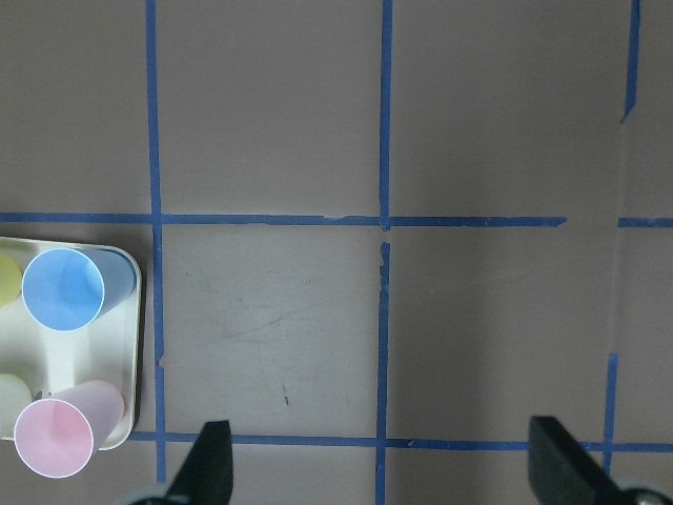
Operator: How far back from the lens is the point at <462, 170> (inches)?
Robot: 19.6 inches
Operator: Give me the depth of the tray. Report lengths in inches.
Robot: 20.9 inches
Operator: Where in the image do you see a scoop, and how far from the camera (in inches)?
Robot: Not in view
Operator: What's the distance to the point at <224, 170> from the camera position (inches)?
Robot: 20.0 inches
